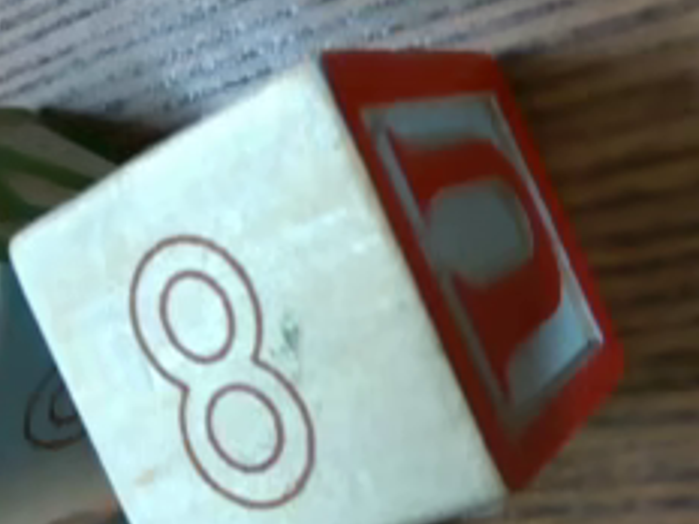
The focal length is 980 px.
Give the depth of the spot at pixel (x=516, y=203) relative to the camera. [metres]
0.075
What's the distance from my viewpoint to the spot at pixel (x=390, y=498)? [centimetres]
6.2
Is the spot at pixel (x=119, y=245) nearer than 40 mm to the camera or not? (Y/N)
N.
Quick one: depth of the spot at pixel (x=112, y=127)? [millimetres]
107
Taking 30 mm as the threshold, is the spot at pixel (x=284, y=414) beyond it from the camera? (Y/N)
Y.
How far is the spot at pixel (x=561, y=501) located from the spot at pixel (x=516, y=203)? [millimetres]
30
